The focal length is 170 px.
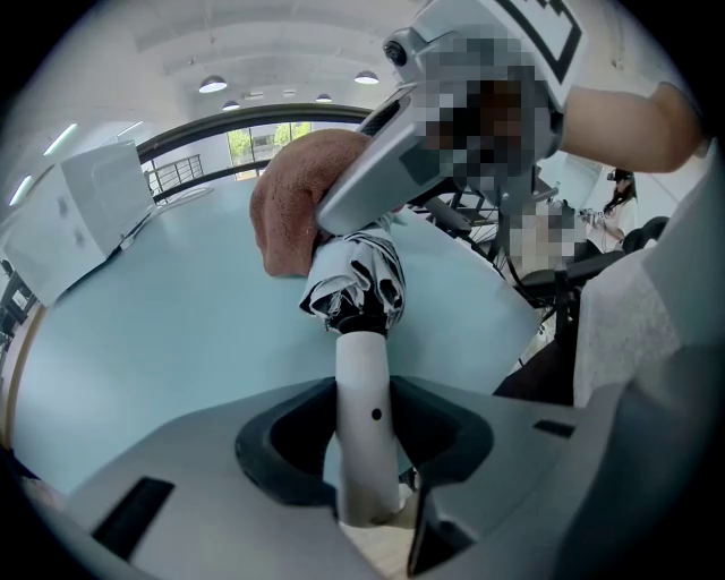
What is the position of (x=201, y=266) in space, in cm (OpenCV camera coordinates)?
(-19.9, -3.2, 16.7)

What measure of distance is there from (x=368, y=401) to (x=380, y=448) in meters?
0.026

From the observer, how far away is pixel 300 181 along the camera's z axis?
0.084 m

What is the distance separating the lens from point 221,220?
0.254 meters

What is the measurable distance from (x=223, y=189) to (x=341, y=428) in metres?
0.664

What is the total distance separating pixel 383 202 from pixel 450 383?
13.0 cm

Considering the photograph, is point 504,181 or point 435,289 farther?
point 435,289

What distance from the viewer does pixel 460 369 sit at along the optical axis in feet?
0.383

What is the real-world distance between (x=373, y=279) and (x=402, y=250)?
5.66 inches

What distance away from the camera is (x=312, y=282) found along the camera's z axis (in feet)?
0.339

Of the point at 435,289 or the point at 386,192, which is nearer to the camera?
the point at 386,192

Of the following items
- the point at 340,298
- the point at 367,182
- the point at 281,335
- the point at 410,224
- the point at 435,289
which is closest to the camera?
the point at 367,182

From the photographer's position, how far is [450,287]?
182mm

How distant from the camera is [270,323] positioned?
0.424 feet

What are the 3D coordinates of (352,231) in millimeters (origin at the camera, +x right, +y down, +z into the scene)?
(-4, -36, 99)

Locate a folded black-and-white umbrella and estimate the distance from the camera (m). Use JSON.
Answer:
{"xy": [356, 279], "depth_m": 0.098}

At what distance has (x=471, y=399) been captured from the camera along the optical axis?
57 millimetres

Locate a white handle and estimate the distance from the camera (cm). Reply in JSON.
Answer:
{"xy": [366, 419], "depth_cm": 7.7}

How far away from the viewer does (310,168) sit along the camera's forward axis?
0.080 m

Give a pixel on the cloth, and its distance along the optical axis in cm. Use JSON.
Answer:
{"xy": [288, 203], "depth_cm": 9.1}
